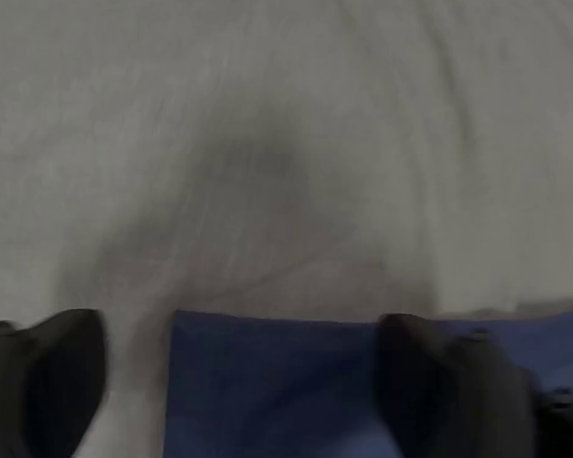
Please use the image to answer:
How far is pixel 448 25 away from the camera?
0.660 ft

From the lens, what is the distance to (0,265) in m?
0.111

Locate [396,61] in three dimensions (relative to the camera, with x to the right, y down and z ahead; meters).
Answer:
(0.064, -0.091, 0.175)

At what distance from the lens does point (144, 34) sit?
16.1 centimetres

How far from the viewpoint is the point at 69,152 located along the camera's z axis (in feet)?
0.431

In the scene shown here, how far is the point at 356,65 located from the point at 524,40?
0.176 m

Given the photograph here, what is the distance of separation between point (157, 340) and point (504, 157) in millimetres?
183

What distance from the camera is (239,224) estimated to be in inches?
5.20

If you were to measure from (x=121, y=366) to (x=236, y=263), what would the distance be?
2.21 inches

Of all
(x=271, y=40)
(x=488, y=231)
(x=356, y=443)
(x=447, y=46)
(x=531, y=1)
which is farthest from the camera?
(x=531, y=1)

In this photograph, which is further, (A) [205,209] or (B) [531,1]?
(B) [531,1]

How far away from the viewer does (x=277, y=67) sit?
0.161 meters

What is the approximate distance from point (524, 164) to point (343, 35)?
0.126 meters

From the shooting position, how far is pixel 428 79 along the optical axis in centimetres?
17.4

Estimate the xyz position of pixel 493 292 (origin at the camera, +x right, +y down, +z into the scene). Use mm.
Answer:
(89, 31, 137)

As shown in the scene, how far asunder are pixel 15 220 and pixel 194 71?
0.110 metres

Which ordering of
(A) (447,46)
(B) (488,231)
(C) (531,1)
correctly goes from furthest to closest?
(C) (531,1) > (A) (447,46) > (B) (488,231)

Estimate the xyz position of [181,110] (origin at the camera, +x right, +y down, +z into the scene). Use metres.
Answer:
(-0.047, -0.052, 0.146)

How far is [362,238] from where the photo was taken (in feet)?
0.448

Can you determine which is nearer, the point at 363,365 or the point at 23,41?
the point at 363,365

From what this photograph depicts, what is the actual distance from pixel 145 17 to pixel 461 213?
0.199 meters

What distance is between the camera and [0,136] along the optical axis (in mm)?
128
